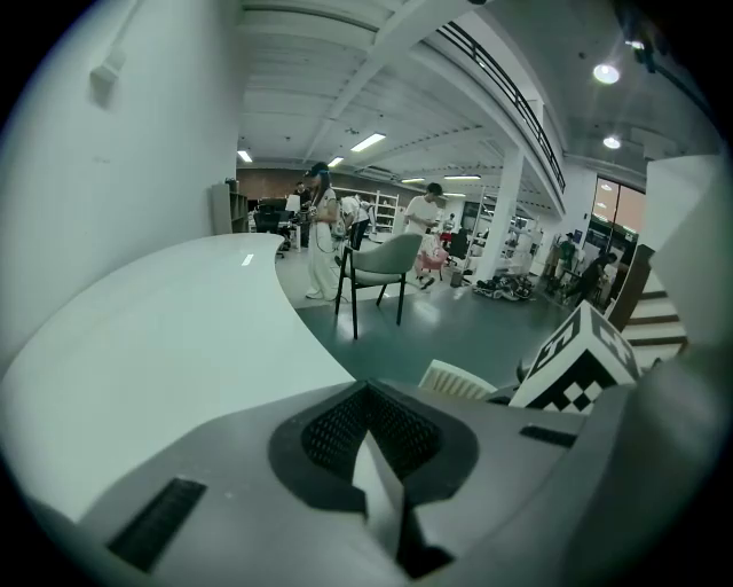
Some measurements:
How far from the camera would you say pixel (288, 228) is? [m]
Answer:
About 3.86 m
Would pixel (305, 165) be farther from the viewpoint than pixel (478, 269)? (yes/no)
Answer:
Yes
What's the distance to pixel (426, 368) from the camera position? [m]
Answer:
About 1.08 m
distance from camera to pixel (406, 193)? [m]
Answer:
About 5.08 m
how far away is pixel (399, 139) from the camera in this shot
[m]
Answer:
About 2.99 m
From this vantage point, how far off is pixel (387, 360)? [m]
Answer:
About 1.11 m
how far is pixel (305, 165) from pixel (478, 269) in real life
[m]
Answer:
About 5.55 m
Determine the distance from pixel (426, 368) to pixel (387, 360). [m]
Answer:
About 0.27 m
